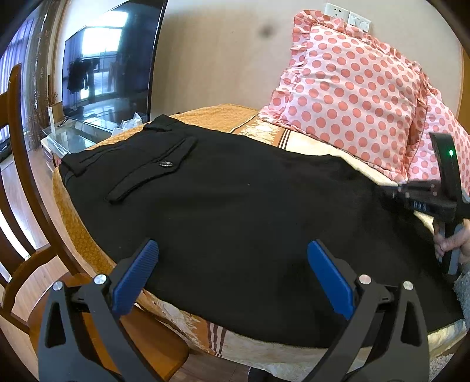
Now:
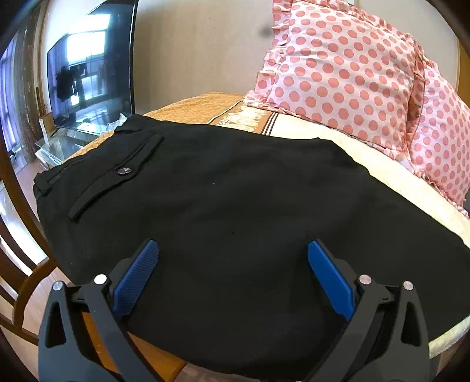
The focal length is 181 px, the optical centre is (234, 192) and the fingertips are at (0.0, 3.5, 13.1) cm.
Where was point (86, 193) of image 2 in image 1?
[129, 179]
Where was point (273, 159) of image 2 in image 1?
[290, 170]
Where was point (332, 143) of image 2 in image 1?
[341, 159]
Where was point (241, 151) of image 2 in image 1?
[267, 160]
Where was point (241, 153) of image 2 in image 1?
[268, 162]
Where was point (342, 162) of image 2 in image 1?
[349, 177]
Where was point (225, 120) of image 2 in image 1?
[245, 132]
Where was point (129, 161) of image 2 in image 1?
[168, 156]
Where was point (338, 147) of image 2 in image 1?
[346, 163]
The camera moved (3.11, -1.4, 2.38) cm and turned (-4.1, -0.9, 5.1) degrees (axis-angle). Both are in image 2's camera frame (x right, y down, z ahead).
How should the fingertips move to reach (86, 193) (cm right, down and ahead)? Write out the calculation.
Match in image 1: (129, 179)
Lens distortion: too large to triangulate
Depth by eye ≈ 10.9 cm
Right of the camera ≈ -11.9 cm
Down from the camera ≈ 0.1 cm
Offset = (right, down, depth) - fingertips = (-11.9, 0.1, 10.9) - (0.0, 3.5, 13.1) = (-11.9, -3.4, -2.2) cm
Between the fingers? no
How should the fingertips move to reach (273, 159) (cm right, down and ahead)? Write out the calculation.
Match in image 1: (290, 170)
Lens distortion: too large to triangulate
Depth by eye ≈ 18.4 cm
Right of the camera ≈ 4.1 cm
Down from the camera ≈ -3.5 cm
Offset = (right, down, depth) - fingertips = (4.1, -3.5, 18.4) - (0.0, 3.5, 13.1) = (4.1, -7.0, 5.3) cm
Between the fingers? no
